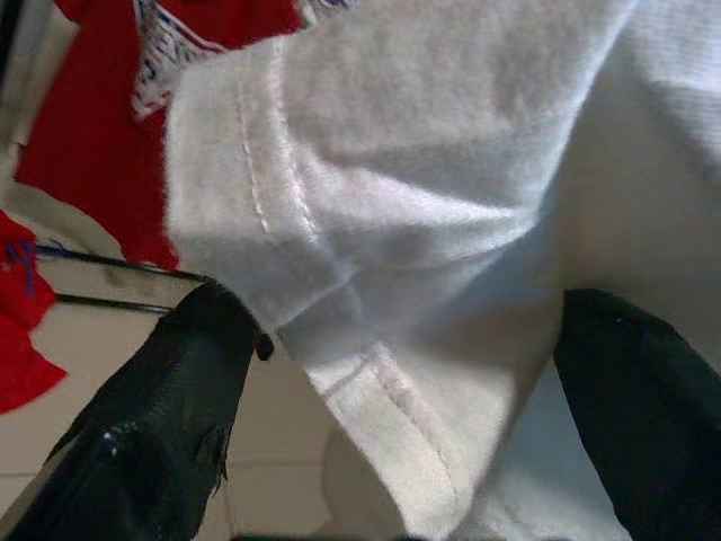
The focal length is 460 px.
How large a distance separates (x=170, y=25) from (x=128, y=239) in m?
0.382

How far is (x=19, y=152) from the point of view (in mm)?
852

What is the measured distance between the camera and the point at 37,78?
2.761 ft

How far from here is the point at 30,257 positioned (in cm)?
88.3

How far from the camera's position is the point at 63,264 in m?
0.918

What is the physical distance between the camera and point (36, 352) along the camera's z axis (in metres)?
0.809

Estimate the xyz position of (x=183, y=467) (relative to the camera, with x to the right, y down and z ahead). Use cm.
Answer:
(-2.6, 2.9, 6.5)

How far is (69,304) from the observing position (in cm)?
89.6

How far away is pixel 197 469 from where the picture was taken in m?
0.068

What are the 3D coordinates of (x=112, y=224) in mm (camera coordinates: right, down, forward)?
(-473, -85, 854)

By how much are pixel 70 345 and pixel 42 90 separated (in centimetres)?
47.6

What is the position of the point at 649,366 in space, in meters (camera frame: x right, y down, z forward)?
(0.046, 0.016, 0.072)

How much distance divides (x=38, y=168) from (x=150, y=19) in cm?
36.8

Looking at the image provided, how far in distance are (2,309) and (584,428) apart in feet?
3.254

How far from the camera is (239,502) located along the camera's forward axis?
849mm

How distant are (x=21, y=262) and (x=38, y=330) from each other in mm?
138

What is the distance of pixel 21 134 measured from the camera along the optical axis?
2.869ft
